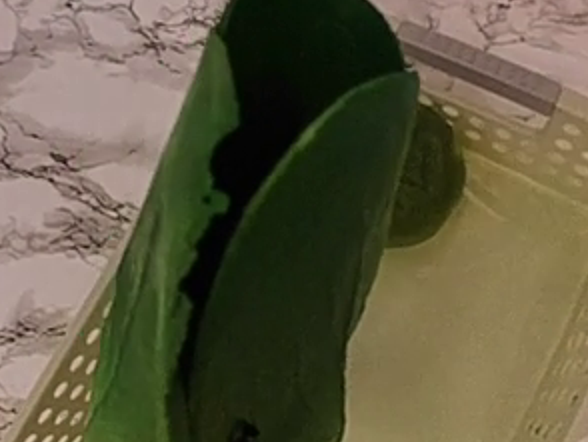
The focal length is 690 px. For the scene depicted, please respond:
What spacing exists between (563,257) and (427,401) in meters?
0.102

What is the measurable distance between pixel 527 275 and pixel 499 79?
110mm

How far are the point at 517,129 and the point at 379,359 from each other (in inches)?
5.22

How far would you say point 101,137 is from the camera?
0.407 meters

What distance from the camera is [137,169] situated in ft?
1.307

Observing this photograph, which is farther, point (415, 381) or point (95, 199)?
point (95, 199)

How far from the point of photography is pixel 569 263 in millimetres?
346

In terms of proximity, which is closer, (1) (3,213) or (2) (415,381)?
(2) (415,381)

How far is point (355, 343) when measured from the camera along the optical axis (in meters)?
0.354

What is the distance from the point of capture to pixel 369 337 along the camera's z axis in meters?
0.354

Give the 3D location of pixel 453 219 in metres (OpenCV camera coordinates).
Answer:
(0.084, 0.000, 0.362)

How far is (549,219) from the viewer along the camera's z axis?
13.91 inches

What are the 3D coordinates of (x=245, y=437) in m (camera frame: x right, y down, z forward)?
(-0.006, 0.030, 0.094)

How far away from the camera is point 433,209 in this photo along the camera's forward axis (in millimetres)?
327

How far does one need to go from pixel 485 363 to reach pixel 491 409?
0.024 m

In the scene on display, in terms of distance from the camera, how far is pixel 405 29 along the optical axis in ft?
1.003

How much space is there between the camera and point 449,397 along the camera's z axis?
1.114 ft

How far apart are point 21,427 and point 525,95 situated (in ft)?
0.873

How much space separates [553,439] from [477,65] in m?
0.163

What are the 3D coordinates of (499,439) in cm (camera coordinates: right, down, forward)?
(10.5, 11.0, 33.0)
